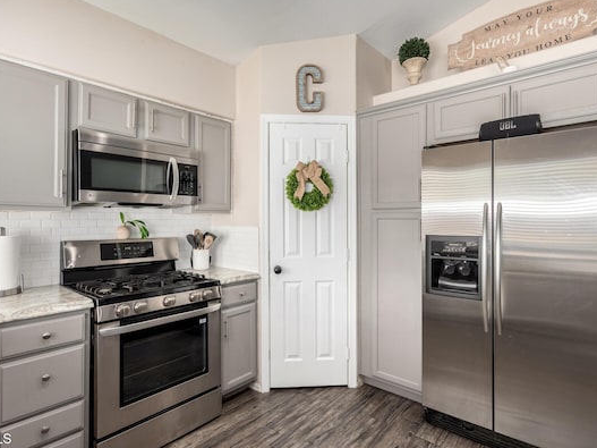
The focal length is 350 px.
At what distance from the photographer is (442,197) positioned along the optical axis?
90.3 inches

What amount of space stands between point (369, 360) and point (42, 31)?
3.20m

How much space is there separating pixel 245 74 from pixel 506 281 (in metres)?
2.57

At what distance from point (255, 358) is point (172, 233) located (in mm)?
1262

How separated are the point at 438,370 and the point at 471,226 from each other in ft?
3.21

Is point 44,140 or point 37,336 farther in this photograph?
point 44,140

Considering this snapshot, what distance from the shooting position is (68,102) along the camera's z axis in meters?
2.12

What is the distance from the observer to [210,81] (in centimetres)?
294

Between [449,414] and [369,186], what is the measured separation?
1.69 meters

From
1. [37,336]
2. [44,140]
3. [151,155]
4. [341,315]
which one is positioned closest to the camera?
[37,336]

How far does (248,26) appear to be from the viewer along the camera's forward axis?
2628 mm

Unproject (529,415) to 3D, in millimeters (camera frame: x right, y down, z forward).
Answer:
(1311, 1085, 2022)

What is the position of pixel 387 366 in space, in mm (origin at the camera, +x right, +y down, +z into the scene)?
(708, 1128, 2800)

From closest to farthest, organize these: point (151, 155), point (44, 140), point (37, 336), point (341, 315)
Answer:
point (37, 336), point (44, 140), point (151, 155), point (341, 315)

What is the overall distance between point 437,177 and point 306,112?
119 cm

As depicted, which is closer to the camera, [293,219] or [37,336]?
[37,336]

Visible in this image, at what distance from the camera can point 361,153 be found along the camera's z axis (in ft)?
9.55

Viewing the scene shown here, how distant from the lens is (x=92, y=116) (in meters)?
2.23

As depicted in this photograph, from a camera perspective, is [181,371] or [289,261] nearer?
[181,371]

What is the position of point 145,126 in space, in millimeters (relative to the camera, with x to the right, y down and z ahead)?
(-1110, -708, 2509)

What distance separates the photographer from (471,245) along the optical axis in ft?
7.20

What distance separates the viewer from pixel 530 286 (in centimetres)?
201

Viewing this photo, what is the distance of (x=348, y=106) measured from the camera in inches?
114
